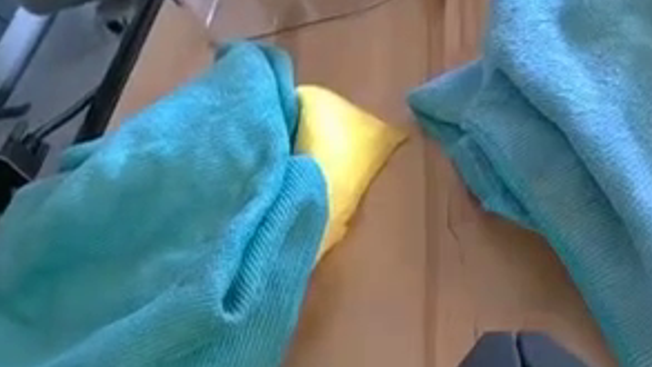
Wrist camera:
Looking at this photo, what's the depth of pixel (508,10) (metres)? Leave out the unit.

0.323

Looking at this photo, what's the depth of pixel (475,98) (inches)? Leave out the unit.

12.4

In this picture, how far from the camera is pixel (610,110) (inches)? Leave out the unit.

10.2

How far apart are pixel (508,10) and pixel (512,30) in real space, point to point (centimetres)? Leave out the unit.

1.8

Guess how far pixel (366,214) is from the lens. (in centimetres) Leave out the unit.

35.2

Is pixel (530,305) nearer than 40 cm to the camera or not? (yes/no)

Yes.

